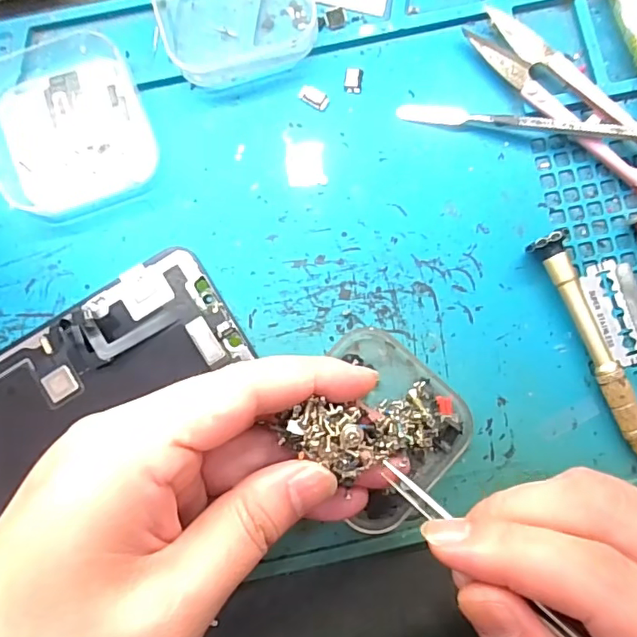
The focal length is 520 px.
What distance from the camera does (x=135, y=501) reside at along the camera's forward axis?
135mm

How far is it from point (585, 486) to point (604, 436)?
69mm

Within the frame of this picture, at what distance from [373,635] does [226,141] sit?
20.9cm

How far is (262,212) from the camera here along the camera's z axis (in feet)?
0.734

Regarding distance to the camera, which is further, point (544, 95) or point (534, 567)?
point (544, 95)

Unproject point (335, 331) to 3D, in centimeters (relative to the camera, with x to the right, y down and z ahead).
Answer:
(0.7, 0.5, 21.5)

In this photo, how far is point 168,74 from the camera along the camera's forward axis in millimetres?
230

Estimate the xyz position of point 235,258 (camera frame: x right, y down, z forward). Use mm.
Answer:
(-34, -25, 222)

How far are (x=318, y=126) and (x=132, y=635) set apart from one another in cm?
19.0

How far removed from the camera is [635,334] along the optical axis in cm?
20.3

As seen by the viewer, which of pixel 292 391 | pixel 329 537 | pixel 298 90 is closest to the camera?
pixel 292 391

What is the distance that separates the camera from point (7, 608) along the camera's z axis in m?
0.127

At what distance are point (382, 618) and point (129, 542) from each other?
114 millimetres

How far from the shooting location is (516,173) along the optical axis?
0.216 meters

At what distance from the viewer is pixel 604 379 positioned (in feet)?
0.637

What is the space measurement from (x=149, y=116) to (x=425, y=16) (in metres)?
0.125

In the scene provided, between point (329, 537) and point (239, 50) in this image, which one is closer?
point (329, 537)

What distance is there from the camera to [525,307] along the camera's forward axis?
0.686ft

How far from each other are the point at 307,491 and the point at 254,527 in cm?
1.9

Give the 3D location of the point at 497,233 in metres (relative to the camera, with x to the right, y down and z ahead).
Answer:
(0.075, -0.035, 0.213)

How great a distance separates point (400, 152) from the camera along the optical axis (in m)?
0.221

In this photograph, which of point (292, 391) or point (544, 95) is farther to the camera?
point (544, 95)

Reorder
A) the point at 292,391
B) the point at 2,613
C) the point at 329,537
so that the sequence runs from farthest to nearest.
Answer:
the point at 329,537, the point at 292,391, the point at 2,613
